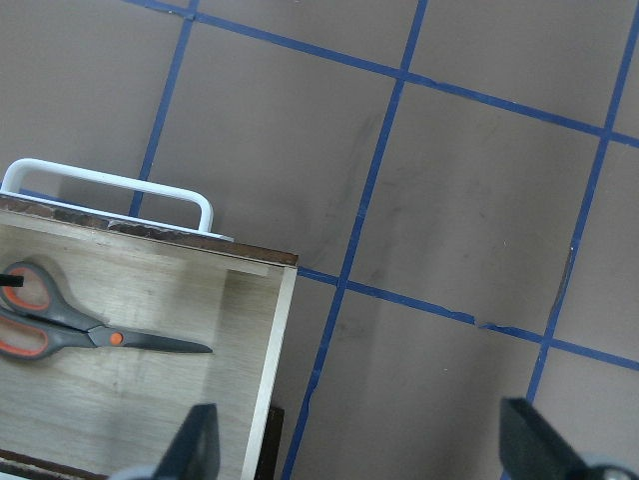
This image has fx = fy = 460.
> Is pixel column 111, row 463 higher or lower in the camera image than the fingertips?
Pixel column 111, row 463 is lower in the camera image.
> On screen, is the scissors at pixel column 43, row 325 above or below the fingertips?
In the shot, the scissors at pixel column 43, row 325 is above the fingertips.
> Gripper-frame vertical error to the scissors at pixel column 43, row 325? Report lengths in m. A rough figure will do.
Go 0.03 m down.
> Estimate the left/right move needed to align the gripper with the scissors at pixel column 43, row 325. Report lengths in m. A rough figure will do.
About 0.25 m to the left.
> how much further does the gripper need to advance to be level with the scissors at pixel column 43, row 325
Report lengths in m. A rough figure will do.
0.23 m or so.
